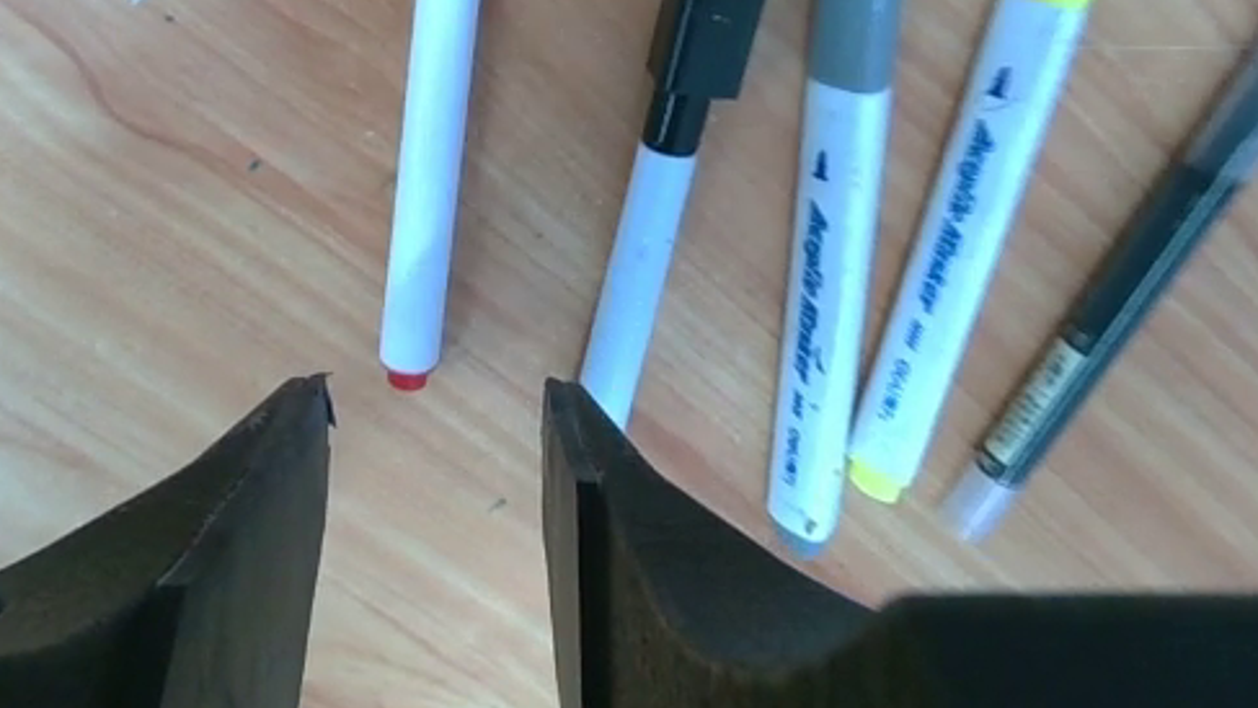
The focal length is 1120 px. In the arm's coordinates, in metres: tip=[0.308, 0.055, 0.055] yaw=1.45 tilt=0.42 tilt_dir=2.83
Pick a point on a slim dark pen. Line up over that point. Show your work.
Slim dark pen: at (1241, 148)
Spot straight below the gripper: (423, 292)
Offset right in the image ≈ 0.130 m
Offset up in the image ≈ 0.022 m
Image right, in the arm's axes = (cos(yaw), sin(yaw)) = (cos(1.45), sin(1.45)) = (0.121, 0.993)
Image up, in the arm's axes = (-sin(yaw), cos(yaw)) = (-0.993, 0.121)
Move = offset right × image right + offset up × image up = 0.130 × (0.121, 0.993) + 0.022 × (-0.993, 0.121) = (-0.006, 0.132) m
Goal = tip + move = (0.308, 0.055) + (-0.006, 0.132) = (0.302, 0.187) m
Distance to move = √((-0.006)² + 0.132²) = 0.132 m
Lined up before the move (within 0.02 m)? 0.132 ≥ 0.02, so no
